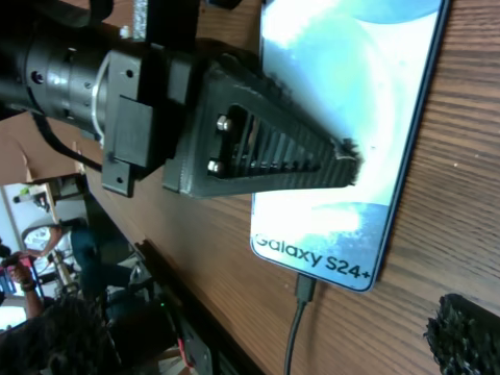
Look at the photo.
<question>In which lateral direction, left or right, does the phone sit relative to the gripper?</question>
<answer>right</answer>
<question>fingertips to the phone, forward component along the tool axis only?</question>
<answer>~9.7 centimetres</answer>
